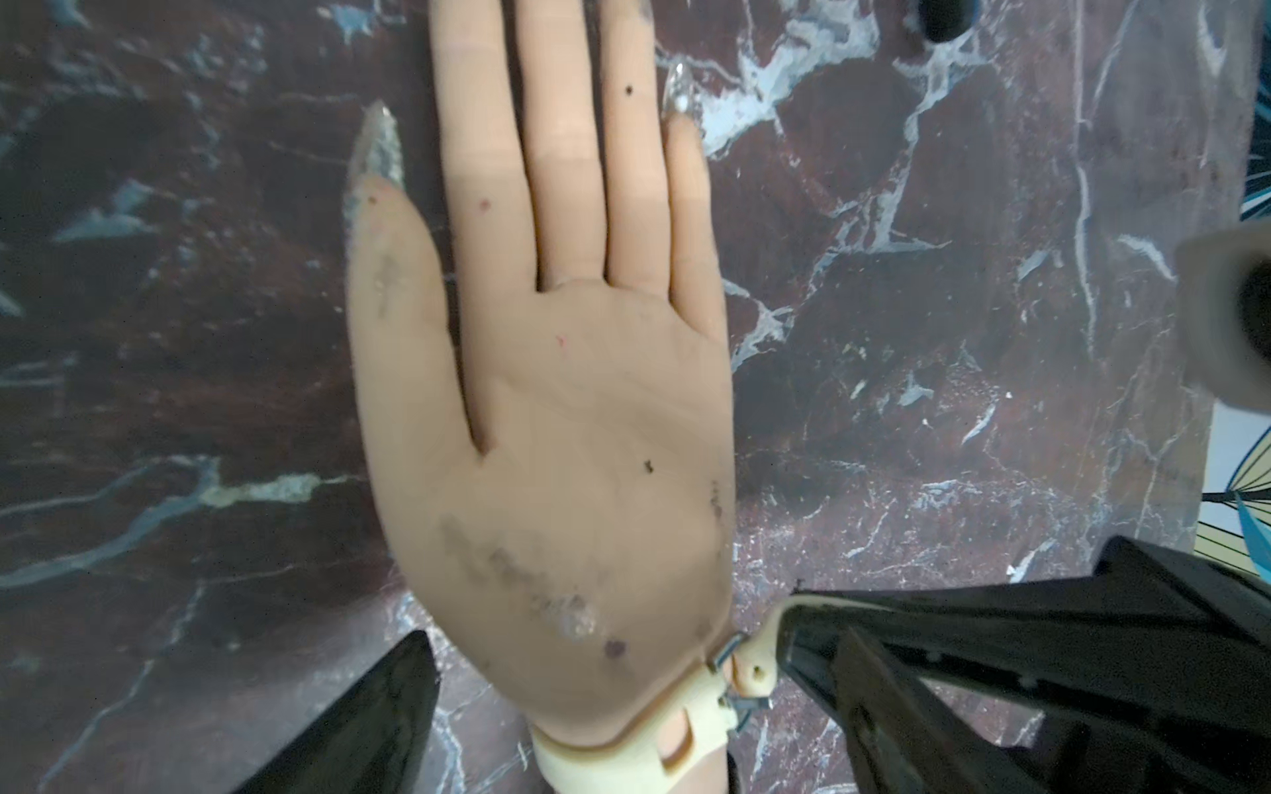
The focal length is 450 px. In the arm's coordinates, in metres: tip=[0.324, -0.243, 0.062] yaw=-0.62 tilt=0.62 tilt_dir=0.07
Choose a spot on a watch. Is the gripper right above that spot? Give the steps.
Watch: pixel (619, 749)
Spot straight below the gripper: (633, 647)
Gap right in the picture ≈ -0.005 m
Gap up in the picture ≈ -0.018 m
Picture right, in the arm's axes = (cos(yaw), sin(yaw)) = (cos(-0.62), sin(-0.62)) = (0.814, -0.581)
Picture up, in the arm's axes = (-sin(yaw), cos(yaw)) = (0.581, 0.814)
Move = gap right · picture right + gap up · picture up = -0.005 · (0.814, -0.581) + (-0.018) · (0.581, 0.814) = (-0.015, -0.012) m
New position = tip + move = (0.324, -0.243) + (-0.015, -0.012) = (0.309, -0.255) m
Distance to move = √((-0.015)² + (-0.012)²) = 0.019 m
Lined up (within 0.02 m)? 0.019 < 0.02, so yes
